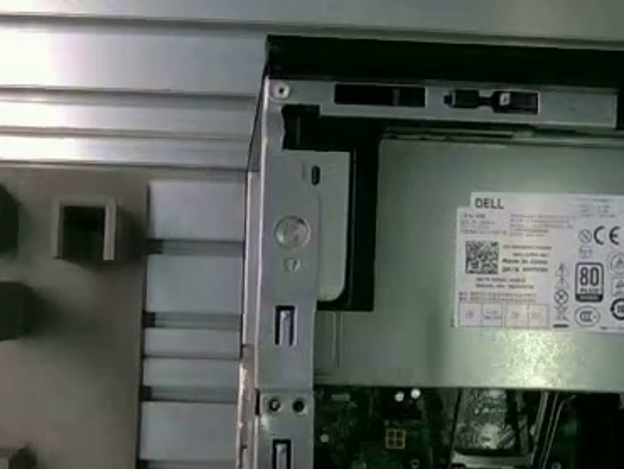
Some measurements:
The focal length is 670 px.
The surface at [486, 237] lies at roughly 214 millimeters from the camera.
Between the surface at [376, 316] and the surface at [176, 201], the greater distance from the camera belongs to the surface at [176, 201].
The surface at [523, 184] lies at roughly 216 millimeters from the camera.
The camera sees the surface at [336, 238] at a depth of 195 millimeters.
